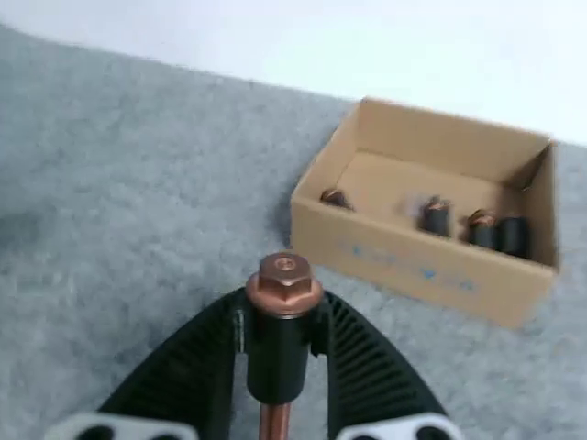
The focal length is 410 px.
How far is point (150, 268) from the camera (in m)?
0.27
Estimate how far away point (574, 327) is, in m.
0.24
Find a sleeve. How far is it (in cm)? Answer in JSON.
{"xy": [276, 353], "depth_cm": 11.7}
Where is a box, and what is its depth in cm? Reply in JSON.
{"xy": [413, 266], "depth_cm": 24.0}
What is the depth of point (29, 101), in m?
0.43
